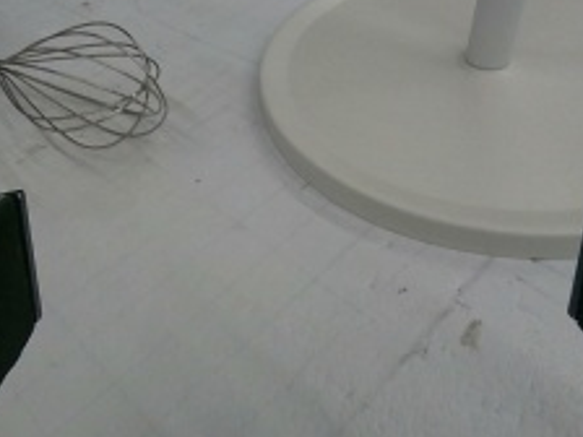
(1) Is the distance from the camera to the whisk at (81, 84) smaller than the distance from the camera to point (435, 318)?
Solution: No
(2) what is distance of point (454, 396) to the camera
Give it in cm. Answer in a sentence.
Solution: In this image, the depth of point (454, 396) is roughly 16 cm.
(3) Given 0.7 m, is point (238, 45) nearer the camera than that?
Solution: Yes
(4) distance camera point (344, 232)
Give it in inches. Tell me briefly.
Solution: Point (344, 232) appears at a camera distance of 8 in.
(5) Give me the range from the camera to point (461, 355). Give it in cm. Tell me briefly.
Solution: Looking through the camera, point (461, 355) is about 17 cm away.
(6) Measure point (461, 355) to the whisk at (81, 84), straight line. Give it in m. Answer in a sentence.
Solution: In the real scene, point (461, 355) and the whisk at (81, 84) are separated by 0.23 m, point to point.
